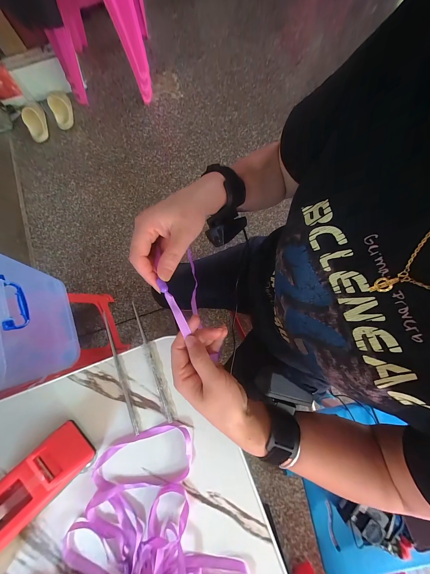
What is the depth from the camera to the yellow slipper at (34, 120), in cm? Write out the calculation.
Opposite edges: (27, 104), (45, 141)
Physical size parallel to the image plane ≈ 22.4 cm
Size in pixels = √((45 − 27)² + (141 − 104)²) = 41 px
Focal length ≈ 210 px
Distance = focal length × physical size / size in pixels = 210 × 22.4 / 41 = 114.7 cm
